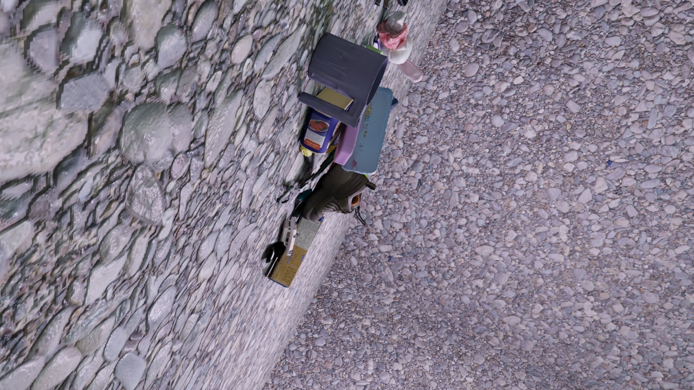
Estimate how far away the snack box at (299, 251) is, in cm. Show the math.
Edges: (311, 220), (278, 283)
Physical span across the view ≈ 18.4 cm
Span in the image = √((311 − 278)² + (283 − 220)²) = 71 px
Focal length ≈ 500 px
Distance from the camera = focal length × physical span ÷ span in the image = 500 × 18.4 ÷ 71 = 129.6 cm
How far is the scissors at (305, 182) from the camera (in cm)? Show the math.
Edges: (277, 203), (335, 146)
Physical span across the view ≈ 17.1 cm
Span in the image = √((335 − 277)² + (203 − 146)²) = 81 px
Distance from the camera = focal length × physical span ÷ span in the image = 500 × 17.1 ÷ 81 = 105.6 cm
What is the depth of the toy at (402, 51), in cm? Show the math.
Edges: (396, 11), (415, 83)
Physical span across the view ≈ 18.2 cm
Span in the image = √((415 − 396)² + (83 − 11)²) = 74 px
Distance from the camera = focal length × physical span ÷ span in the image = 500 × 18.2 ÷ 74 = 123.0 cm
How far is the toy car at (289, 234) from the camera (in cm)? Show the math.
Edges: (293, 216), (287, 255)
Physical span across the view ≈ 9.5 cm
Span in the image = √((293 − 287)² + (255 − 216)²) = 39 px
Distance from the camera = focal length × physical span ÷ span in the image = 500 × 9.5 ÷ 39 = 121.8 cm
